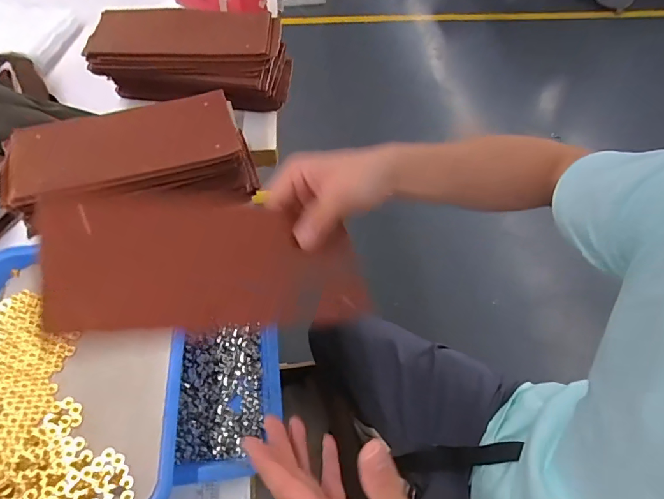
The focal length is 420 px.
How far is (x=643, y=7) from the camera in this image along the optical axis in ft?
6.801

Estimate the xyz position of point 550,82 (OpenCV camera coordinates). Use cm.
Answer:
(121.7, -92.9, 232.0)

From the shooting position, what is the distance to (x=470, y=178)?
0.448 m

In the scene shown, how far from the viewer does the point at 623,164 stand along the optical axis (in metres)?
0.375

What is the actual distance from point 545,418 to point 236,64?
600mm

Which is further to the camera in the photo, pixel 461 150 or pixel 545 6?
pixel 545 6

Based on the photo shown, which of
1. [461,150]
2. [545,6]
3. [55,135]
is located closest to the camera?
[461,150]

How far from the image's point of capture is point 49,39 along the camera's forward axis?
706 mm

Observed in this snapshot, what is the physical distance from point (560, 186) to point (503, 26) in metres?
2.014

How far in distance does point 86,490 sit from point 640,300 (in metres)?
0.471

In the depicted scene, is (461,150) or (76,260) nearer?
(76,260)

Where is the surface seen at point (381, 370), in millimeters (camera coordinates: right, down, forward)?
(79, 192, 663)

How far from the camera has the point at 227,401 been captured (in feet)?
1.415

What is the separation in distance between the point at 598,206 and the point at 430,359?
1.210 ft

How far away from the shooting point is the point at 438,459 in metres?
0.559

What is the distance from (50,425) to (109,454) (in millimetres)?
63

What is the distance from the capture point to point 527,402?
534 mm

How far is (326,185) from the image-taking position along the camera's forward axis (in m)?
0.390

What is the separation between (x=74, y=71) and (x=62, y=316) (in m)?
0.563

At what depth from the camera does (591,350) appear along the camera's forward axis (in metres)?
1.137

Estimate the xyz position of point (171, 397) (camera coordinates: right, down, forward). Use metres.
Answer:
(-0.148, 0.136, 0.384)

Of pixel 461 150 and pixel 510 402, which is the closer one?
pixel 461 150

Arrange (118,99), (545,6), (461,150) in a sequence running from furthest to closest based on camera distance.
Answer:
(545,6) → (118,99) → (461,150)
